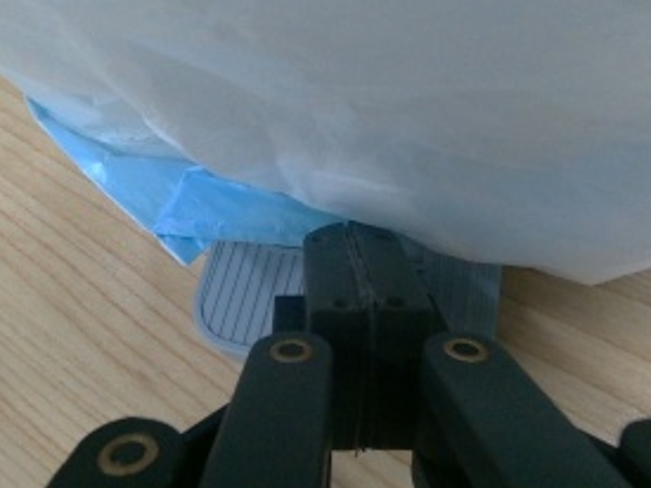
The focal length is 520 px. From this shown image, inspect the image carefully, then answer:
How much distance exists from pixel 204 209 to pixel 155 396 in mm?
52

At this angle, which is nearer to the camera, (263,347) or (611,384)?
(263,347)

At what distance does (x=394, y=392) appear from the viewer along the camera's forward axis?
0.077 m

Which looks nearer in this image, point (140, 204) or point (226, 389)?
point (140, 204)

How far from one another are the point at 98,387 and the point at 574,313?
0.373 ft

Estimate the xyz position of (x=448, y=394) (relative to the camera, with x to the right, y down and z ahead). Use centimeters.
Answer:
(1.5, 1.8, 6.2)

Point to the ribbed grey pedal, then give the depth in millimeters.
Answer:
[245, 294], 119 millimeters

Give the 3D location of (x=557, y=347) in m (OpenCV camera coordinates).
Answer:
(0.051, 0.022, 0.115)

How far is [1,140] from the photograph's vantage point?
18.8 cm

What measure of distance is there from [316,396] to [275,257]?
0.200 ft

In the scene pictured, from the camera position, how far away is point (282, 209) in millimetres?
96

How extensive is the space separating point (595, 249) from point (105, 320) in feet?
0.379

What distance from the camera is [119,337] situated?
131 millimetres

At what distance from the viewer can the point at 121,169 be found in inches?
3.99

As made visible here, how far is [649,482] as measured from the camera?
53 mm

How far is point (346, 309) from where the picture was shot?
76 millimetres

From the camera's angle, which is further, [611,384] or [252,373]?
[611,384]

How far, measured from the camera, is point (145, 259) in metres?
0.145
